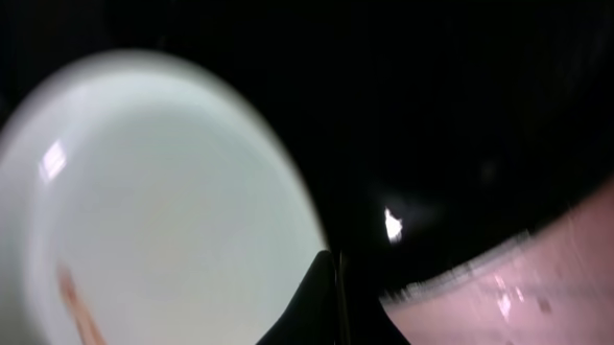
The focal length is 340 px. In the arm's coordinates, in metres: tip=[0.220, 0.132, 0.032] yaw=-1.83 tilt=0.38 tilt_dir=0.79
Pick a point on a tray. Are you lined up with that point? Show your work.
Tray: pixel (439, 125)
Where the gripper would land: (364, 223)
Offset right in the image ≈ 0.025 m
Offset up in the image ≈ 0.039 m
Image right, in the arm's axes = (cos(yaw), sin(yaw)) = (cos(-1.83), sin(-1.83)) = (-0.256, -0.967)
Image up, in the arm's axes = (-sin(yaw), cos(yaw)) = (0.967, -0.256)
Move = offset right × image right + offset up × image up = 0.025 × (-0.256, -0.967) + 0.039 × (0.967, -0.256) = (0.031, -0.034) m
Goal = tip + move = (0.220, 0.132) + (0.031, -0.034) = (0.251, 0.098) m
Distance to move = √(0.031² + (-0.034)²) = 0.046 m
Lined up (within 0.02 m)? 0.046 ≥ 0.02, so no
